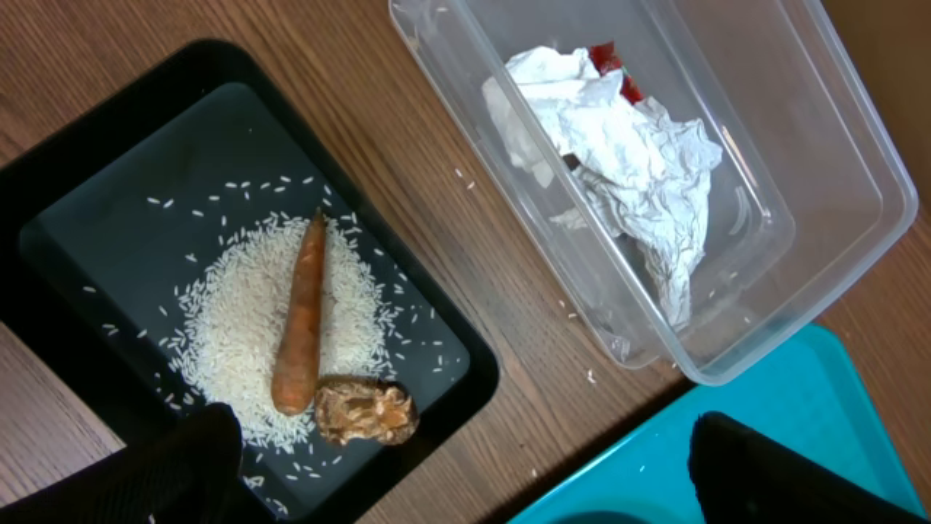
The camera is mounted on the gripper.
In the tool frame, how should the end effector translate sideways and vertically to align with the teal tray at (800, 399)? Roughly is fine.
right: 0.28 m, down: 0.20 m
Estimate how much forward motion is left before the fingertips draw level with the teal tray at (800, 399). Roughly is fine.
0.23 m
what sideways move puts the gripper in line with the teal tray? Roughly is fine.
right: 0.28 m
